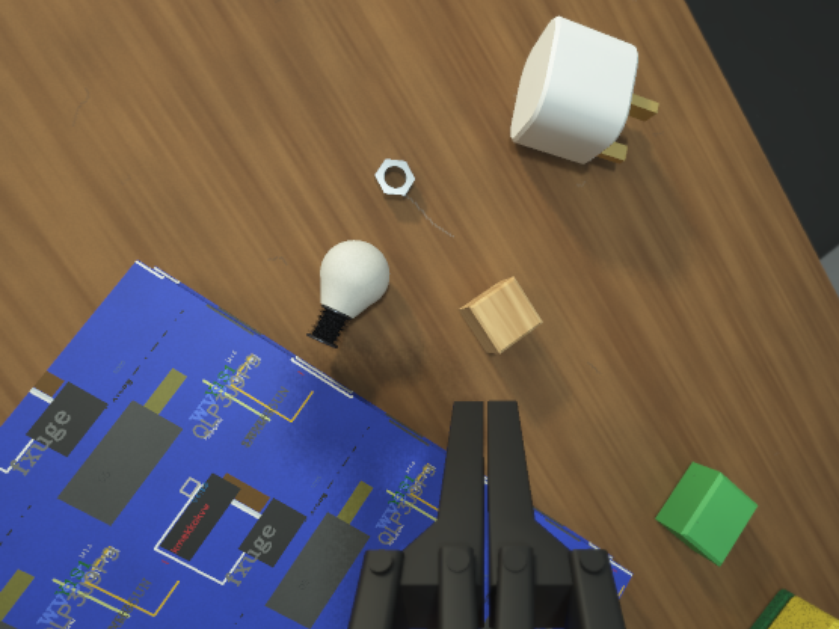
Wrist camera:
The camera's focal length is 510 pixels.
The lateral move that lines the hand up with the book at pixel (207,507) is 8.8 cm left.
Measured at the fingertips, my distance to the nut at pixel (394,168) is 10.5 cm.
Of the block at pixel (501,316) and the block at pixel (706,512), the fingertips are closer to the block at pixel (501,316).
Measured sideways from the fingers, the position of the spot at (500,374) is 0.6 cm right.
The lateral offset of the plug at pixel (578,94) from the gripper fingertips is 3.2 cm right.
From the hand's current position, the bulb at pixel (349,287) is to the left.
